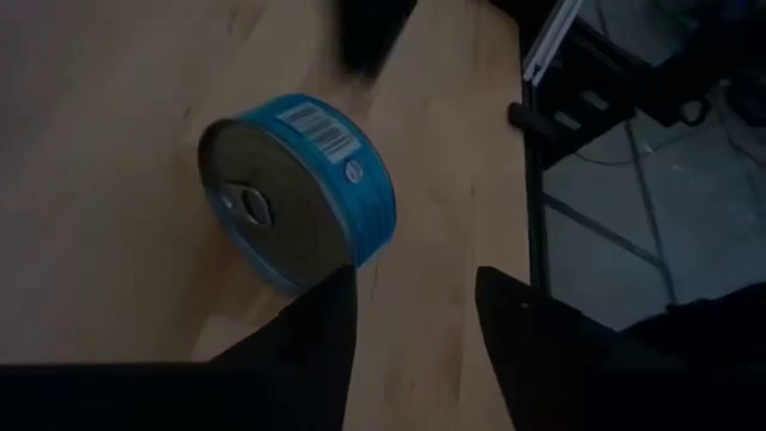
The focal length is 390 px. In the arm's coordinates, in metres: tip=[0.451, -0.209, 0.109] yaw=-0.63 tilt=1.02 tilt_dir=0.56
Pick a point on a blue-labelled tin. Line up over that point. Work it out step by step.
Blue-labelled tin: at (296, 180)
Going straight down, the gripper lands at: (299, 356)
Error right in the image ≈ -0.034 m
Error up in the image ≈ 0.038 m
Image right, in the arm's axes = (cos(yaw), sin(yaw)) = (cos(-0.63), sin(-0.63)) = (0.808, -0.589)
Image up, in the arm's axes = (-sin(yaw), cos(yaw)) = (0.589, 0.808)
Move = error right × image right + error up × image up = -0.034 × (0.808, -0.589) + 0.038 × (0.589, 0.808) = (-0.005, 0.051) m
Target = tip + move = (0.451, -0.209) + (-0.005, 0.051) = (0.446, -0.158) m
Distance to move = √((-0.005)² + 0.051²) = 0.051 m
Lined up to begin with (within 0.02 m)? 0.051 ≥ 0.02, so no
